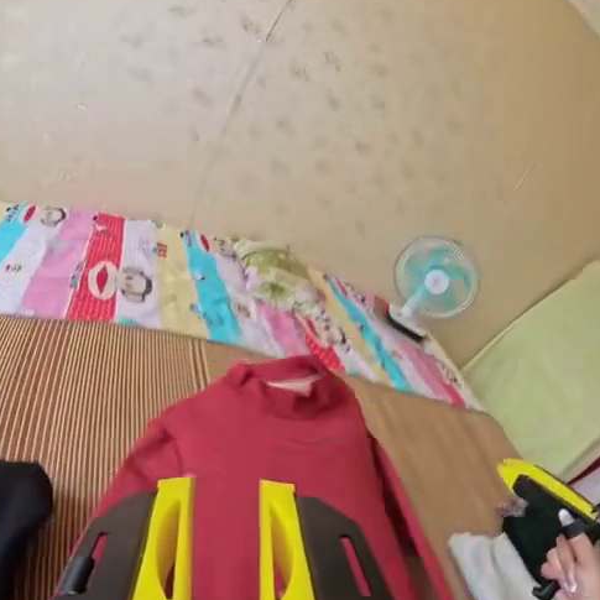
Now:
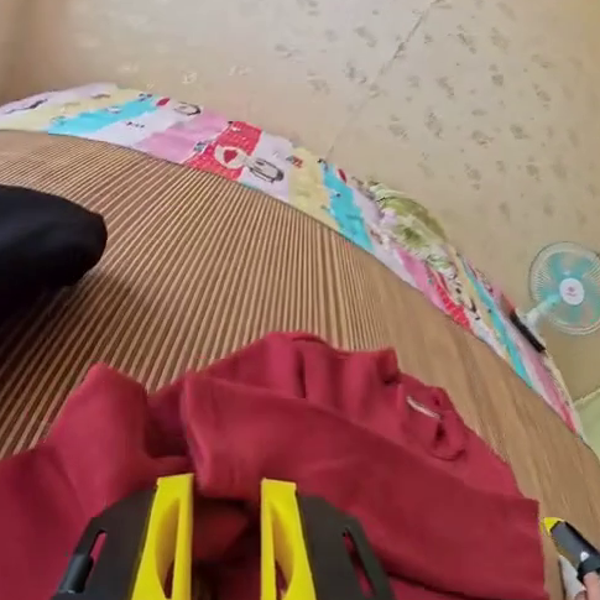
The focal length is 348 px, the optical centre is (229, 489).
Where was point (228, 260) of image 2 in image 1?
[127, 434]
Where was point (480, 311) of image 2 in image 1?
[351, 336]
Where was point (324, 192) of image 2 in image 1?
[190, 281]
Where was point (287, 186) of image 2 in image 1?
[157, 297]
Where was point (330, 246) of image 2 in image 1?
[202, 362]
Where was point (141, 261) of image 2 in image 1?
[70, 468]
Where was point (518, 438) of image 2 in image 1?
[395, 459]
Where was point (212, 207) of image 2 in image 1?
[101, 372]
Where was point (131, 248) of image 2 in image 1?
[59, 455]
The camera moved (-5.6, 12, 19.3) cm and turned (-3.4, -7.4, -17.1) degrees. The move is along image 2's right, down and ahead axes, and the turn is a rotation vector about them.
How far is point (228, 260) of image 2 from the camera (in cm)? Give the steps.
Match in image 1: (127, 434)
Lens distortion: too large to triangulate
Depth ≈ 37.4 cm
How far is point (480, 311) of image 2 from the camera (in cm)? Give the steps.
Match in image 1: (351, 336)
Lens distortion: too large to triangulate
Depth ≈ 82.4 cm
